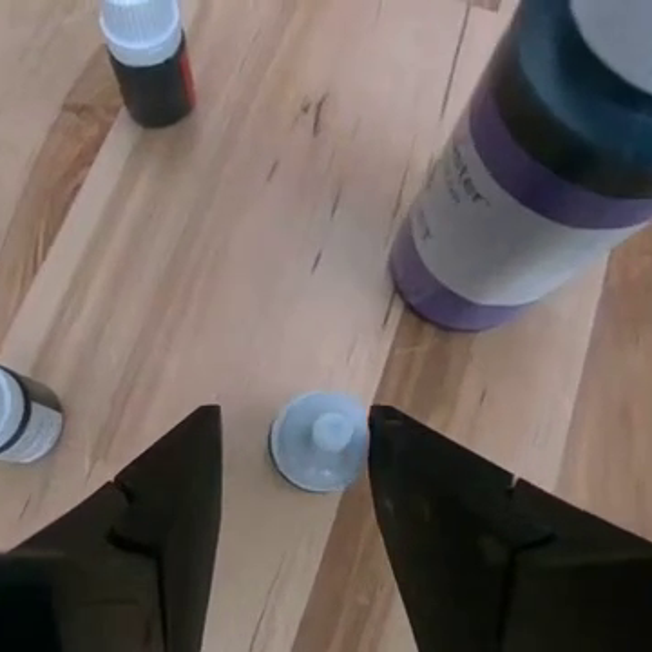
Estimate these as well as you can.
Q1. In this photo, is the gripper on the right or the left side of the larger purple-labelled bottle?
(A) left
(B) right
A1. A

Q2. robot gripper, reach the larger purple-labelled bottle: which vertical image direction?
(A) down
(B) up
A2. B

